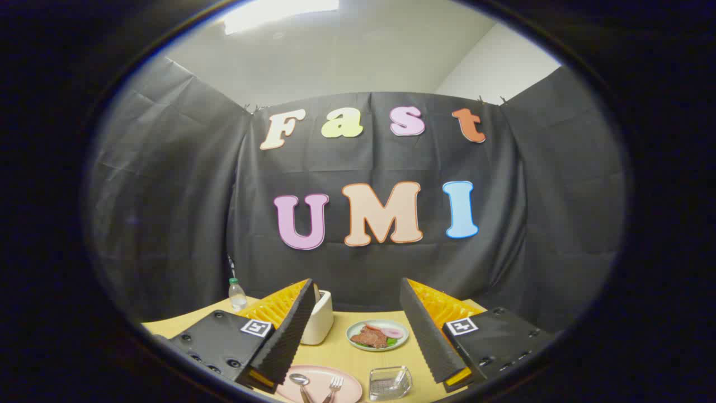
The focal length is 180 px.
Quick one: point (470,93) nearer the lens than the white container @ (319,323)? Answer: nope
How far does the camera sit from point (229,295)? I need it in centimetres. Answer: about 42.5 cm
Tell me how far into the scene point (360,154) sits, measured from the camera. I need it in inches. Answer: about 34.2 in
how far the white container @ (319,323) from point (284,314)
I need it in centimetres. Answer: about 46.2 cm
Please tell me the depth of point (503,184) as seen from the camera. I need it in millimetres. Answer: about 722 mm
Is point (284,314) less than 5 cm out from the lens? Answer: nope
